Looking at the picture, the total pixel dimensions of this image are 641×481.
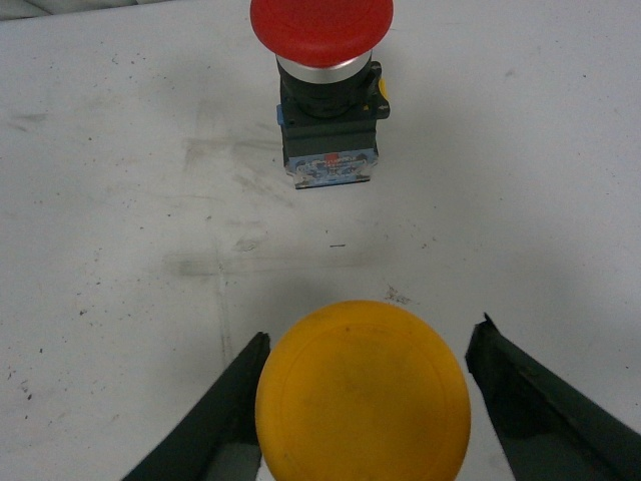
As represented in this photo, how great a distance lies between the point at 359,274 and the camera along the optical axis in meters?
0.153

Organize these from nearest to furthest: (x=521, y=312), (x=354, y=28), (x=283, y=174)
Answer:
(x=354, y=28) → (x=521, y=312) → (x=283, y=174)

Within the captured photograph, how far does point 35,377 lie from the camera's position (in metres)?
0.143

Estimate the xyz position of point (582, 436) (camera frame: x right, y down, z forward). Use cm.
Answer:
(4.3, 3.1, 6.5)

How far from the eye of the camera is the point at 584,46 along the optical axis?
0.187 meters

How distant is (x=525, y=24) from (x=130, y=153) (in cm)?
19.7

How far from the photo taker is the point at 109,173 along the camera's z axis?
173mm

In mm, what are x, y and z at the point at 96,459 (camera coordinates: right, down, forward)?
(-76, 72, 133)

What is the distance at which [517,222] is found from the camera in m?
0.158

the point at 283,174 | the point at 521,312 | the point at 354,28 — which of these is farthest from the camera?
the point at 283,174

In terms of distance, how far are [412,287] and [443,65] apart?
109mm

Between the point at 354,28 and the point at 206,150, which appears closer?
the point at 354,28

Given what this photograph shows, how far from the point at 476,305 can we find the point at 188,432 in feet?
0.369

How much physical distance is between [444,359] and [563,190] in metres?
0.125

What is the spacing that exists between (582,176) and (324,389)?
15.2cm

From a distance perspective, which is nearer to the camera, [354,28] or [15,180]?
[354,28]

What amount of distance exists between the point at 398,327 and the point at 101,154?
0.530ft

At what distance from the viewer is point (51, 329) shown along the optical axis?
5.88 inches

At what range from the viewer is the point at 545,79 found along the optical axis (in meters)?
0.181

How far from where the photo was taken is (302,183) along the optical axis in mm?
162

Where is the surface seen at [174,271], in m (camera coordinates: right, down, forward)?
(-0.057, 0.010, 0.156)

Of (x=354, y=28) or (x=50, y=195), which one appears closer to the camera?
(x=354, y=28)

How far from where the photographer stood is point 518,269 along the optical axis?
151 mm
